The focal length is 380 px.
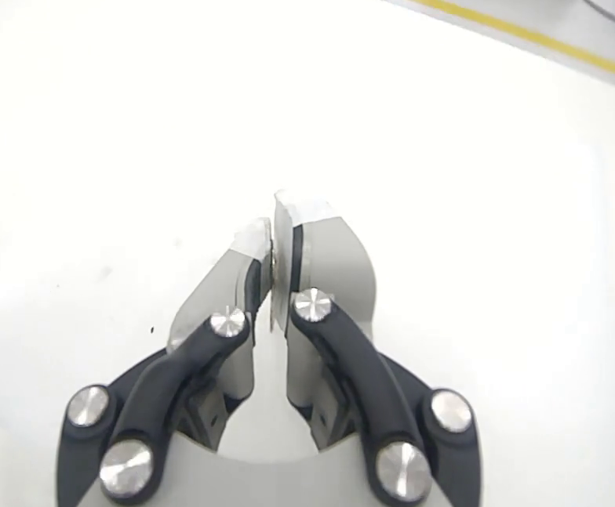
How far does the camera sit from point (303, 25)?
34.9 centimetres

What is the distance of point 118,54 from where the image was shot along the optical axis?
1.002 ft

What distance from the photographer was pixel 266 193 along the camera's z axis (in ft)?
0.794

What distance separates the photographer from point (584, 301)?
0.232 metres

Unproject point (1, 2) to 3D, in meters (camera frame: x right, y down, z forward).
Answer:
(-0.341, -0.281, 0.337)

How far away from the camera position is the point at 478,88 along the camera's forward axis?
31.6cm

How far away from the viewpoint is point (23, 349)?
0.179 m

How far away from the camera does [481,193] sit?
0.856ft

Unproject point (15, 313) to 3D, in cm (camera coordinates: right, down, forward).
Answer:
(-16.1, 3.5, 18.6)

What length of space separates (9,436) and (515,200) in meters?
0.318

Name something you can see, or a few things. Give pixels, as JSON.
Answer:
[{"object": "key", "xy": [271, 269]}]

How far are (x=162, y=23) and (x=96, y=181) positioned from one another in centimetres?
20.8

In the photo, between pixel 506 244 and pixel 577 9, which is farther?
pixel 577 9

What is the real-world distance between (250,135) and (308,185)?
0.061m

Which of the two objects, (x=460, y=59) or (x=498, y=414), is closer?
(x=498, y=414)

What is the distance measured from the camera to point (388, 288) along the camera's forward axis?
0.220 m

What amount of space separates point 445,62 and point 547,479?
30.5 centimetres
